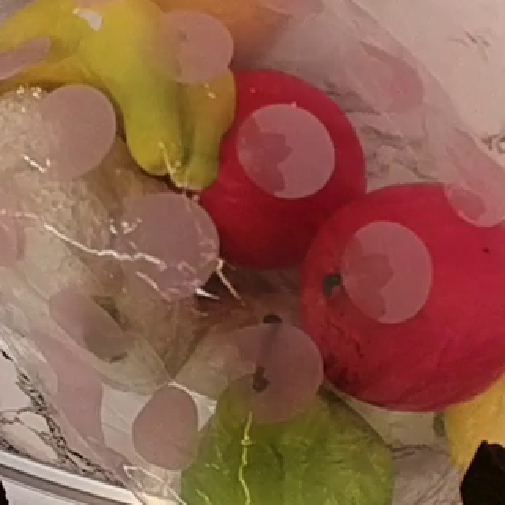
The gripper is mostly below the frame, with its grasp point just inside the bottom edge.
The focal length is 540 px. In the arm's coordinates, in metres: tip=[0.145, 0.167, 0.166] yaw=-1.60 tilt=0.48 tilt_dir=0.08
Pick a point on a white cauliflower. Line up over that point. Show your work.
White cauliflower: at (40, 183)
Going straight down, the gripper lands at: (241, 411)
Gap right in the image ≈ -0.054 m
Gap up in the image ≈ 0.061 m
Image right, in the arm's axes = (cos(yaw), sin(yaw)) = (cos(-1.60), sin(-1.60)) = (-0.029, -1.000)
Image up, in the arm's axes = (-sin(yaw), cos(yaw)) = (1.000, -0.029)
Move = gap right × image right + gap up × image up = -0.054 × (-0.029, -1.000) + 0.061 × (1.000, -0.029) = (0.063, 0.052) m
Goal = tip + move = (0.145, 0.167) + (0.063, 0.052) = (0.208, 0.219) m
Distance to move = √(0.063² + 0.052²) = 0.082 m
Lined up to begin with (within 0.02 m)? 0.082 ≥ 0.02, so no
